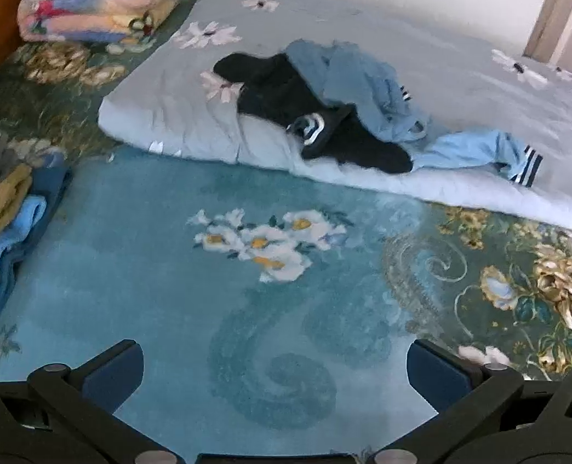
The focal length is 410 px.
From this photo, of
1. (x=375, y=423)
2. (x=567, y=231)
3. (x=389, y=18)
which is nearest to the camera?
(x=375, y=423)

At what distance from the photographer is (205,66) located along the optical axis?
820mm

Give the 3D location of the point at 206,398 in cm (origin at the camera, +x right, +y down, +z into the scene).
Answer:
(-8.6, 18.2, 42.0)

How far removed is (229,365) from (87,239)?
0.926 ft

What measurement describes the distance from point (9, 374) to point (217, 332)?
0.267 metres

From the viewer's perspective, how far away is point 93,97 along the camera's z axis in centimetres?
80.9

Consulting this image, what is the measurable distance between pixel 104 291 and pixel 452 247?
52.0 centimetres

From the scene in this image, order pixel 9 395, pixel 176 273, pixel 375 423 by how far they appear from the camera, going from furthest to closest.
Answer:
pixel 176 273 > pixel 375 423 > pixel 9 395

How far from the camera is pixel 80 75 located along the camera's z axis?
0.874 meters

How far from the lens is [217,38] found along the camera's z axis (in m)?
0.947

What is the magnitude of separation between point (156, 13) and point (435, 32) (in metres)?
0.964

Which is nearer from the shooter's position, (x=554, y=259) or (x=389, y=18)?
(x=554, y=259)

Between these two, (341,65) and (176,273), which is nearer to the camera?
(176,273)

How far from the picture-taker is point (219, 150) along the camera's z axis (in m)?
0.673

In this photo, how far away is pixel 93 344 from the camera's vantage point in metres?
0.440

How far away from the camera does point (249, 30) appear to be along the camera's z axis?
40.73 inches

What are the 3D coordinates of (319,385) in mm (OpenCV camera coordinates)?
(38, 175, 447)

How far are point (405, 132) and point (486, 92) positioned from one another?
0.533 meters

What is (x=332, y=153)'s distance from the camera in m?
0.635

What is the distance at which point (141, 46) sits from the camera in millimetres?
1003

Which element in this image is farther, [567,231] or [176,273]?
[567,231]

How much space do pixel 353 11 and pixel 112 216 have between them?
1.143 m

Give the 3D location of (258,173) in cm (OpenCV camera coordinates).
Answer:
(-4.6, -9.8, 68.4)
